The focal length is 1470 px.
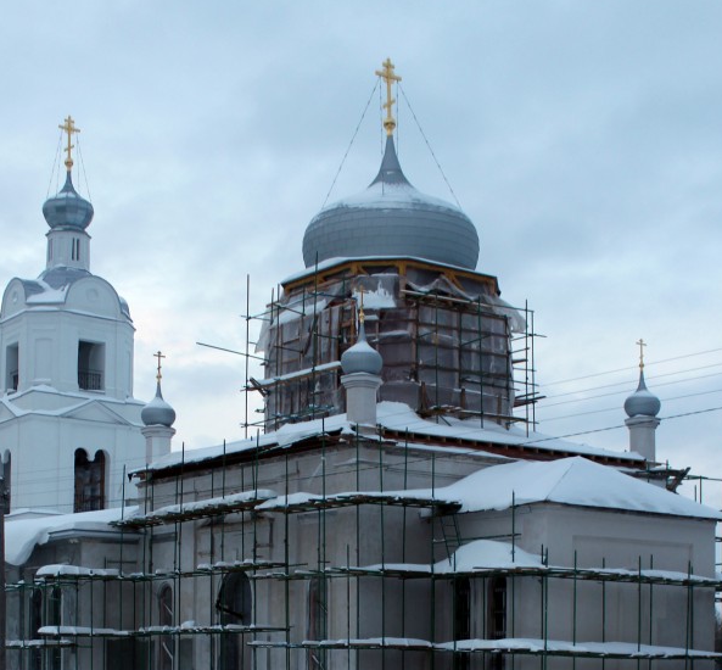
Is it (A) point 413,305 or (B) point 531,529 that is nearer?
(B) point 531,529

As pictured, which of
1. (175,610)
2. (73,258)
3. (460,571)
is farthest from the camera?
(73,258)

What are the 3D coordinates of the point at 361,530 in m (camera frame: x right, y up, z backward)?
(0.00, -3.82, -28.68)

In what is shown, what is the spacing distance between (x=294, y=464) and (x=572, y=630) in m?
7.16

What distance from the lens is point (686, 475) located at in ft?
110

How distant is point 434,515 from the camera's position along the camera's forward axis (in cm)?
2915

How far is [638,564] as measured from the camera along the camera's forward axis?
28073 millimetres

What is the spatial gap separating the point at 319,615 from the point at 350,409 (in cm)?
422

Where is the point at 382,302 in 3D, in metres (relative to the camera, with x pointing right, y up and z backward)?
(0.50, 0.74, -33.73)

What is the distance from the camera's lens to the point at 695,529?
29.5 meters

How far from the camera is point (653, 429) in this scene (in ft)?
115

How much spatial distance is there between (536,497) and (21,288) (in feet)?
90.8

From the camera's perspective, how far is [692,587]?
93.2 ft

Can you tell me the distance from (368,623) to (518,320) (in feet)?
32.6

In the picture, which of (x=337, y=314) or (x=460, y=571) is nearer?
(x=460, y=571)

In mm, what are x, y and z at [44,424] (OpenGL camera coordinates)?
(-10332, -2920, -47834)

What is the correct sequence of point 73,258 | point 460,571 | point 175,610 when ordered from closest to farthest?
point 460,571 → point 175,610 → point 73,258

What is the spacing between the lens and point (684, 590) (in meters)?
29.0

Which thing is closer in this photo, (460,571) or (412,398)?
(460,571)

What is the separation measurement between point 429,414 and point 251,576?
17.6 feet

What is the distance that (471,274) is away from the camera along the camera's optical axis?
35217 mm

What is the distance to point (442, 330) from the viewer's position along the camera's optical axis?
1342 inches

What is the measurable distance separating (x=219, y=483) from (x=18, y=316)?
1915cm
